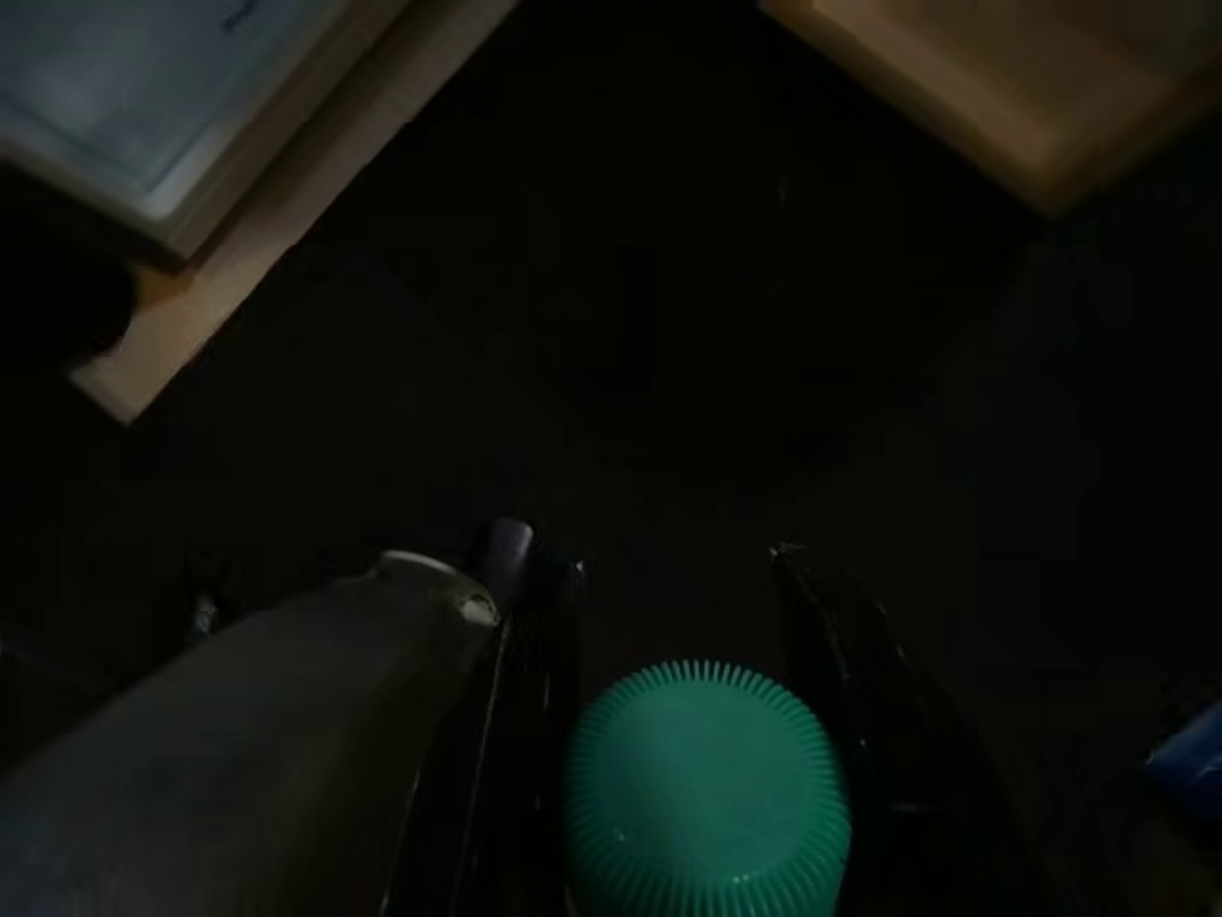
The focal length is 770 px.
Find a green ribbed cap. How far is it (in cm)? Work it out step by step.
Position in the image: (707, 803)
Edge pixels: (566, 789), (842, 789)
Apparent size = 842 - 566 = 276 px
True size ≈ 2.5 cm
Distance from the camera = focal length · true size / apparent size = 770 · 2.5 / 276 = 7.0 cm
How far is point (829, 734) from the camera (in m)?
0.075
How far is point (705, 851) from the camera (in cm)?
6.5
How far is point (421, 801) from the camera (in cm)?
6.7
